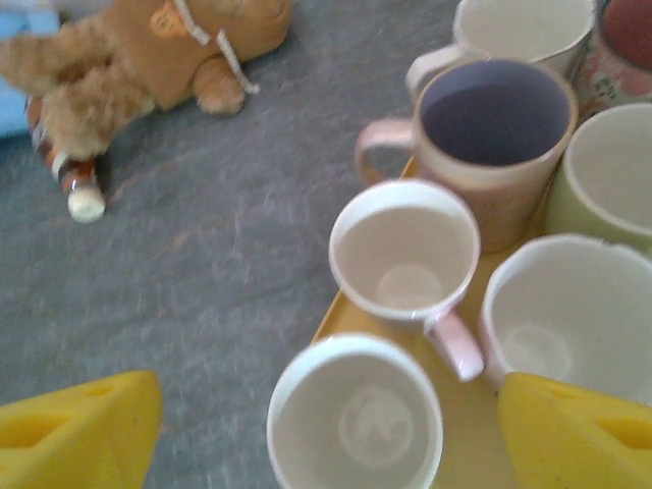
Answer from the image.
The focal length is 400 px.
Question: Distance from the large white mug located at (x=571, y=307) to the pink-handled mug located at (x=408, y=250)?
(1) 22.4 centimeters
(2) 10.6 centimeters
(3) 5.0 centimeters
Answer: 2

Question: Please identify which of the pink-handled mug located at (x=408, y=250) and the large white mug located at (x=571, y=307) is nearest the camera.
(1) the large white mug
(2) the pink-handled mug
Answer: 1

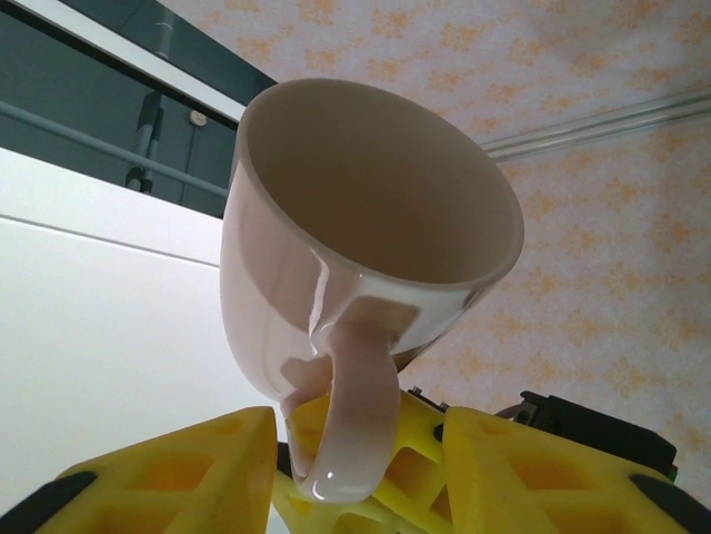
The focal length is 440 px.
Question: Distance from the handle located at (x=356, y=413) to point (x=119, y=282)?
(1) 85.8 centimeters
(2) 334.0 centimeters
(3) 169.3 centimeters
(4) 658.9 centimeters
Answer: 3

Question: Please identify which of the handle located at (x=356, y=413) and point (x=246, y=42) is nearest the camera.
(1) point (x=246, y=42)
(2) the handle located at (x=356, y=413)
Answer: 2

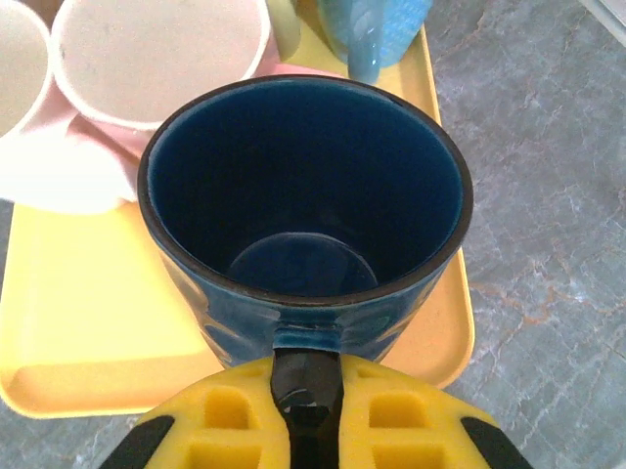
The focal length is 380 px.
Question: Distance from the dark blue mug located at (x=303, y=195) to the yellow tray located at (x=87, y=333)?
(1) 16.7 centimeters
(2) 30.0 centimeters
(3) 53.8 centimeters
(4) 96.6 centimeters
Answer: 1

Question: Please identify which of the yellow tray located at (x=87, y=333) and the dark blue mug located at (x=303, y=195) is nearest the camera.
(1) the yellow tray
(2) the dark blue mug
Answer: 2

